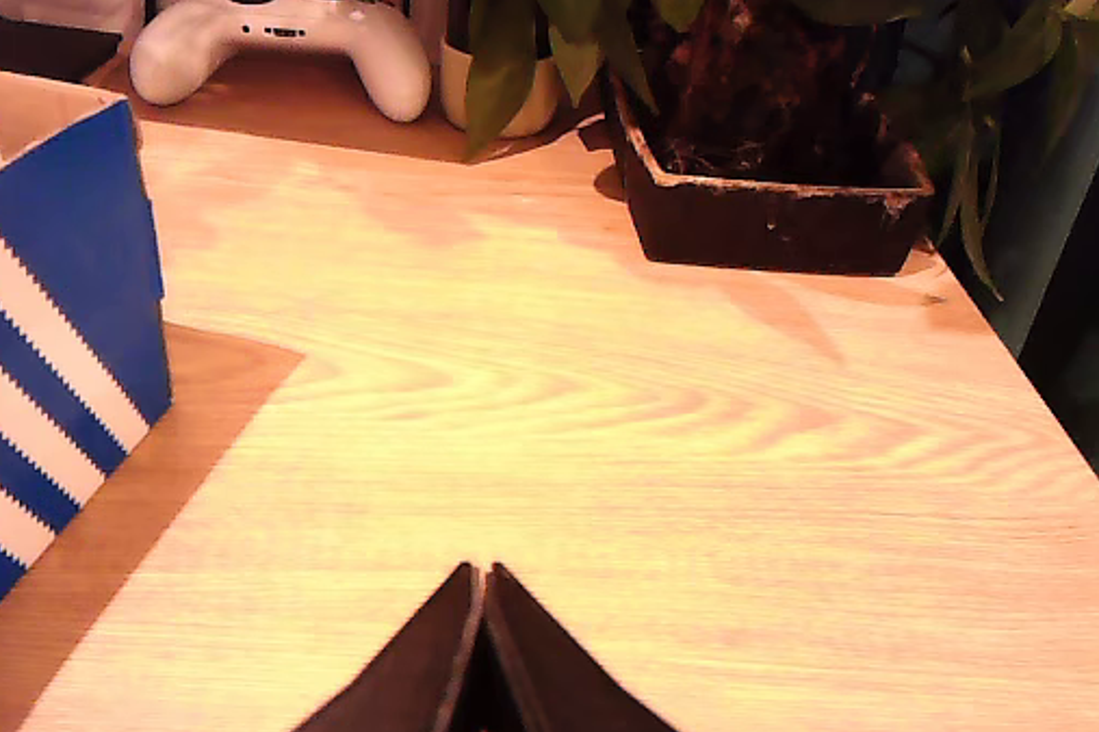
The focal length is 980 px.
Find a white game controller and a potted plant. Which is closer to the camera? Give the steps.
White game controller: pixel (278, 35), depth ≈ 54.3 cm
Potted plant: pixel (768, 53), depth ≈ 45.5 cm
Compare the depths: 45.5 < 54.3
Answer: potted plant
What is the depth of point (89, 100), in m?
0.266
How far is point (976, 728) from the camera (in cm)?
26.2
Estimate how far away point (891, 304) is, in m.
0.430
